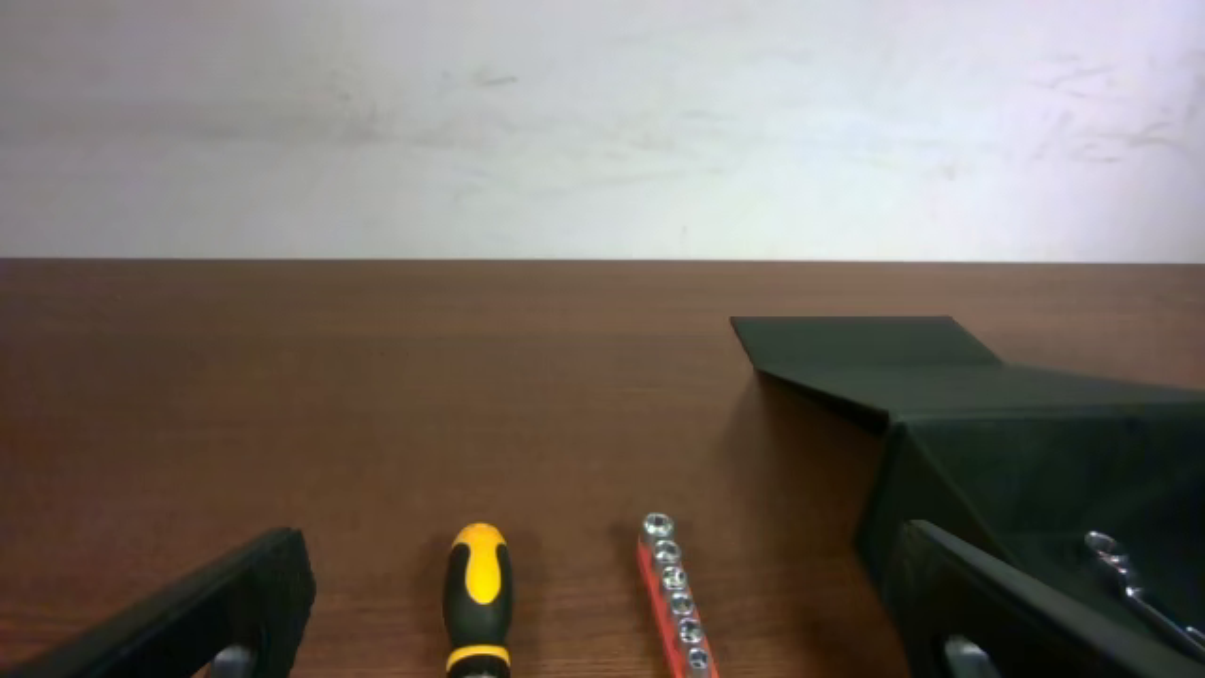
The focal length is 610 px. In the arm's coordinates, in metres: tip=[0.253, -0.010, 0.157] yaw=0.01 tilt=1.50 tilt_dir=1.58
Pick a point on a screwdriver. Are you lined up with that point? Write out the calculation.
Screwdriver: pixel (479, 590)
Going straight down, the gripper lands: below the image
Error right in the image: about -0.045 m
Error up in the image: about 0.099 m
Image right, in the arm's axes = (cos(yaw), sin(yaw)) = (cos(0.01), sin(0.01)) = (1.000, 0.010)
Image up, in the arm's axes = (-sin(yaw), cos(yaw)) = (-0.010, 1.000)
Move = error right * image right + error up * image up = -0.045 * (1.000, 0.010) + 0.099 * (-0.010, 1.000) = (-0.046, 0.099) m
Goal = tip + move = (0.253, -0.010) + (-0.046, 0.099) = (0.207, 0.089) m
Distance to move = sqrt((-0.046)^2 + 0.099^2) = 0.109 m
Lined up (within 0.02 m)? 0.109 >= 0.02, so no
